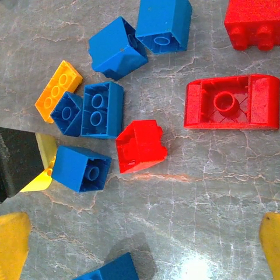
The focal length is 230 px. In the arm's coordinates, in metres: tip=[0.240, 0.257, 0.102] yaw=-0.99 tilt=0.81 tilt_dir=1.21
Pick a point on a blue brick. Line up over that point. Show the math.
Blue brick: at (81, 168)
Where the gripper would land: (208, 203)
Offset right in the image: about -0.095 m
Offset up in the image: about 0.026 m
Image right, in the arm's axes = (cos(yaw), sin(yaw)) = (cos(-0.99), sin(-0.99)) = (0.549, -0.836)
Image up, in the arm's axes = (-sin(yaw), cos(yaw)) = (0.836, 0.549)
Move = offset right * image right + offset up * image up = -0.095 * (0.549, -0.836) + 0.026 * (0.836, 0.549) = (-0.030, 0.094) m
Goal = tip + move = (0.240, 0.257) + (-0.030, 0.094) = (0.210, 0.351) m
Distance to move = sqrt((-0.030)^2 + 0.094^2) = 0.099 m
Lined up already (within 0.02 m)? 0.099 >= 0.02, so no
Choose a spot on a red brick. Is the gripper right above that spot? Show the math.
Red brick: at (139, 146)
Where the gripper would land: (208, 203)
Offset right in the image: about -0.036 m
Offset up in the image: about 0.040 m
Image right, in the arm's axes = (cos(yaw), sin(yaw)) = (cos(-0.99), sin(-0.99)) = (0.549, -0.836)
Image up, in the arm's axes = (-sin(yaw), cos(yaw)) = (0.836, 0.549)
Move = offset right * image right + offset up * image up = -0.036 * (0.549, -0.836) + 0.040 * (0.836, 0.549) = (0.014, 0.052) m
Goal = tip + move = (0.240, 0.257) + (0.014, 0.052) = (0.254, 0.309) m
Distance to move = sqrt(0.014^2 + 0.052^2) = 0.054 m
Lined up (within 0.02 m)? 0.054 >= 0.02, so no
